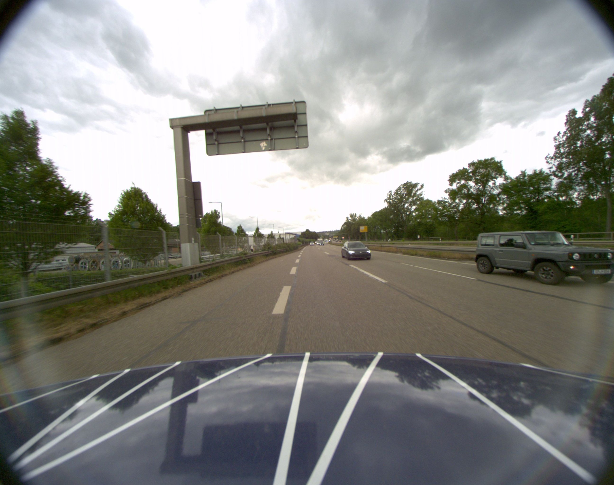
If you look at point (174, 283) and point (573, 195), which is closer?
point (174, 283)

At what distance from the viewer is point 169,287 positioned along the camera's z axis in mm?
7289

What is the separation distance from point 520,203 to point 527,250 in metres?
31.2

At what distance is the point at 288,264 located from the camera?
1623 centimetres

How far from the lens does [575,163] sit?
24.4 metres

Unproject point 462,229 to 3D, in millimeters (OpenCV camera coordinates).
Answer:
(36673, -3557, 51103)

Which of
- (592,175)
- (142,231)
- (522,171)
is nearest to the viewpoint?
(142,231)

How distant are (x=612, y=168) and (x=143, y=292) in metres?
48.6

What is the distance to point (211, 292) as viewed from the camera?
7615mm

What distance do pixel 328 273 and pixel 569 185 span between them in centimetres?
3767

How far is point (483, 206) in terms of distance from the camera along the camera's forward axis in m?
39.9

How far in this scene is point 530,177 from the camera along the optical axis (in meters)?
30.2

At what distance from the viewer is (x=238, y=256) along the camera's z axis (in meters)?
14.6

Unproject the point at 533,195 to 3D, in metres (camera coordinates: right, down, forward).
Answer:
(30.95, -6.85, 29.68)

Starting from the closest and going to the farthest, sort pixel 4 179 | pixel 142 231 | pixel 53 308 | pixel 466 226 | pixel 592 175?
1. pixel 53 308
2. pixel 4 179
3. pixel 142 231
4. pixel 592 175
5. pixel 466 226

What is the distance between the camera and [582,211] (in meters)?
28.1

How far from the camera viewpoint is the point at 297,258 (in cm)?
2178

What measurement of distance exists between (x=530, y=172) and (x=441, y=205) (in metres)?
11.8

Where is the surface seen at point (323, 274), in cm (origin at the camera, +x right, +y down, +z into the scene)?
(70, 136, 1003)

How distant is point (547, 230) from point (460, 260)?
1260 inches

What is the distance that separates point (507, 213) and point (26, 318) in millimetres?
46438

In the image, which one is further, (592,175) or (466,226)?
(466,226)
